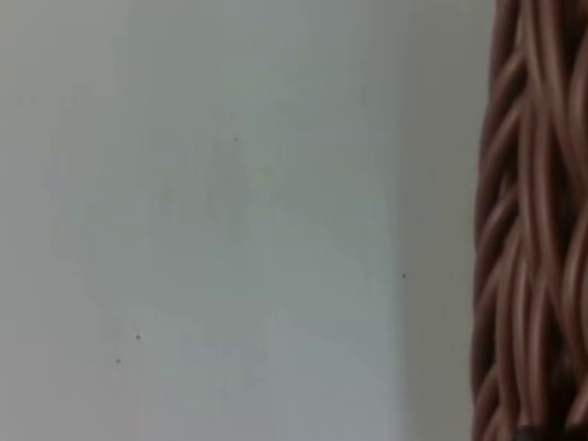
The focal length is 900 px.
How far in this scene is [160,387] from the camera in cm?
24.4

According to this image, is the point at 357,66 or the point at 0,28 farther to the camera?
the point at 357,66

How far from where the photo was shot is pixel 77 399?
235 millimetres

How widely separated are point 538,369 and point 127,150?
127 millimetres

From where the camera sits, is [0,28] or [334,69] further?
[334,69]

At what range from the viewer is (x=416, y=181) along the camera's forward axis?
10.87 inches

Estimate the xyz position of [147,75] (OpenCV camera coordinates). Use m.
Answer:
(-0.039, -0.039, 0.241)

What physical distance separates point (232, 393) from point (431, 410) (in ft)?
0.218

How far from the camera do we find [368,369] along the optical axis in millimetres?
271

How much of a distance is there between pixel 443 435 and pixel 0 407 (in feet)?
0.442

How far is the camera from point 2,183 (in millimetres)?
226

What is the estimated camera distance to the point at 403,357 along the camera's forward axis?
0.276 metres

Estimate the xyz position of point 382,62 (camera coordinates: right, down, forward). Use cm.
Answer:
(2.6, -4.7, 27.0)

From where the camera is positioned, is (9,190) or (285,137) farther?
(285,137)

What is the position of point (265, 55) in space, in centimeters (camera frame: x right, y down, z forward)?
(-0.8, -4.7, 25.5)

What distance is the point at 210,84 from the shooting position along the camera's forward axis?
0.248 metres

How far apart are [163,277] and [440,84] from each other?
104 mm

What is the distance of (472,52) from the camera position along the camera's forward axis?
0.283 meters

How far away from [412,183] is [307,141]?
0.037 metres

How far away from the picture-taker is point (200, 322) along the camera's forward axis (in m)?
0.249

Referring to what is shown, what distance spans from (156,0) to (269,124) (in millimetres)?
46
